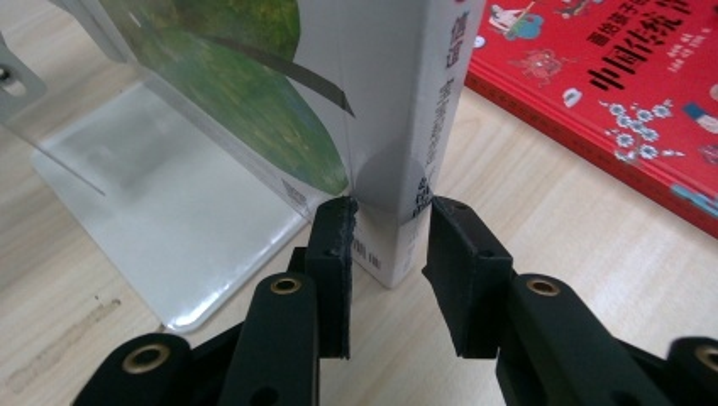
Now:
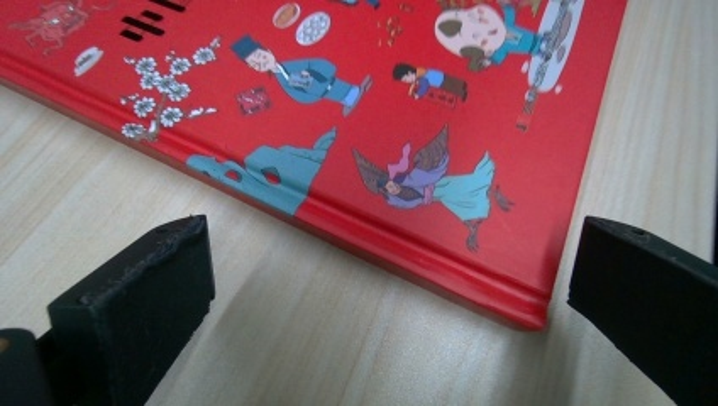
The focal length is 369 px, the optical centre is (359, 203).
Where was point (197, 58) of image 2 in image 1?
[656, 112]
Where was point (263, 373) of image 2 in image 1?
out of view
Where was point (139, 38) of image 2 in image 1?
[606, 88]
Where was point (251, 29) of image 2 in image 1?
[695, 98]
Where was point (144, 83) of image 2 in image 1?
[620, 123]
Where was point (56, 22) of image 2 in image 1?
[540, 65]
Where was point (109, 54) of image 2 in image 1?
[586, 96]
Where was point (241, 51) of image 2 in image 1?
[691, 114]
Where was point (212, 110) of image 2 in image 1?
[681, 154]
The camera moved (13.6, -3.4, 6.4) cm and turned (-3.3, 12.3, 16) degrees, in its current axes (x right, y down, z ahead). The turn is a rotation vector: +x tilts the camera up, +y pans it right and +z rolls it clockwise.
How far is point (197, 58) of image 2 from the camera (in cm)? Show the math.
In image 1: (656, 112)
Lens distortion: small
With the camera's turn undone = (656, 112) rotated by (3.3, -12.3, -16) degrees = (515, 42)
Shift in x = 515 - 197 = 318 px
Pixels from centre = 515 - 359 = 156 px
Depth = (focal length × move right - pixels from centre × move ahead) / shift = (369 × 13.6 - 156 × 6.4) / 318 = (5018.4 - 998.4) / 318 = 4020 / 318 = 12.6 cm
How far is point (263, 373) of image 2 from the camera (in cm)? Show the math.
In image 1: out of view, so can't triangulate
Depth by eye ≈ 9.4 cm
